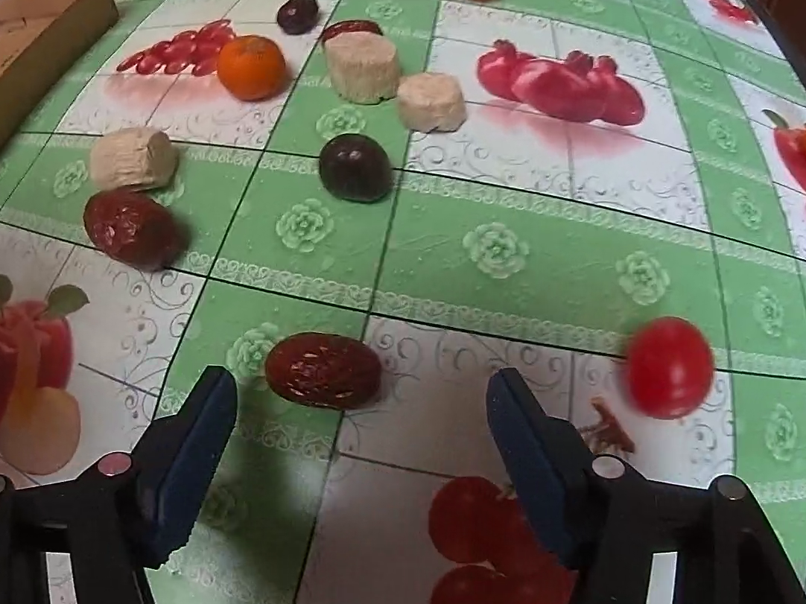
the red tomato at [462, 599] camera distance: 4 inches
